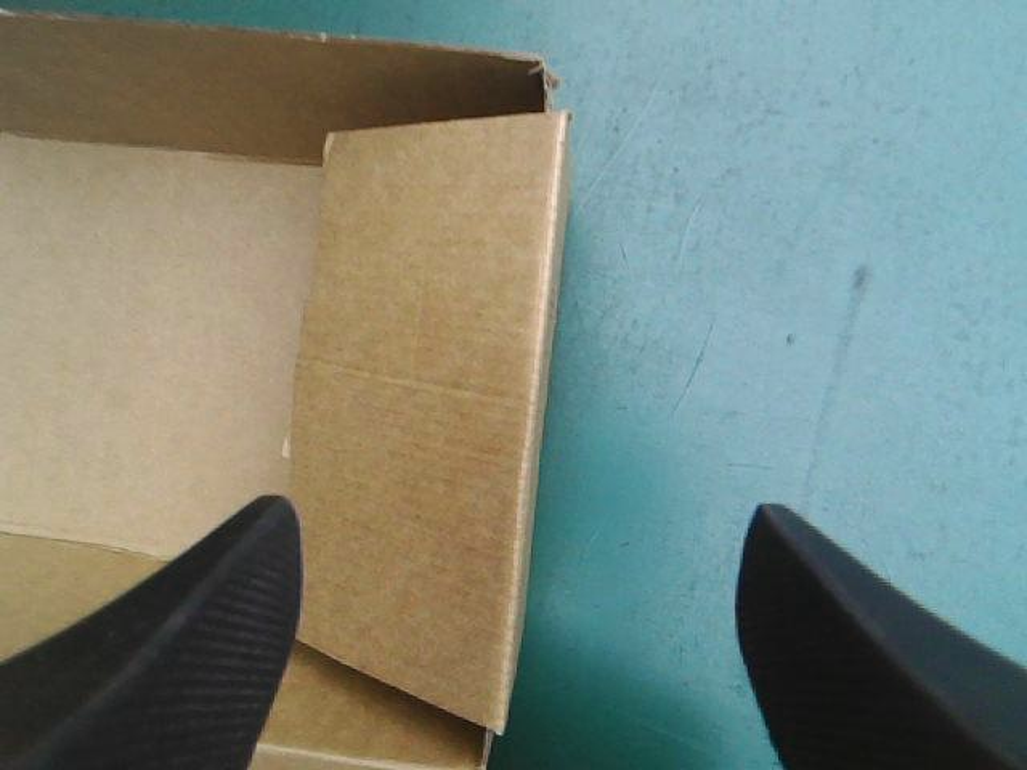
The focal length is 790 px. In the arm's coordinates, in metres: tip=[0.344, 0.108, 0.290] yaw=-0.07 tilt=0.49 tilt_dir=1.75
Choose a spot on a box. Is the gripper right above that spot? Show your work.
Box: pixel (280, 244)
Where the gripper would land: (576, 480)
Offset right in the image ≈ -0.130 m
Offset up in the image ≈ 0.098 m
Image right, in the arm's axes = (cos(yaw), sin(yaw)) = (cos(-0.07), sin(-0.07)) = (0.998, -0.070)
Image up, in the arm's axes = (-sin(yaw), cos(yaw)) = (0.070, 0.998)
Move = offset right × image right + offset up × image up = -0.130 × (0.998, -0.070) + 0.098 × (0.070, 0.998) = (-0.123, 0.107) m
Goal = tip + move = (0.344, 0.108) + (-0.123, 0.107) = (0.221, 0.215) m
Length of the move = √((-0.123)² + 0.107²) = 0.163 m
Lined up (within 0.02 m)? 0.163 ≥ 0.02, so no
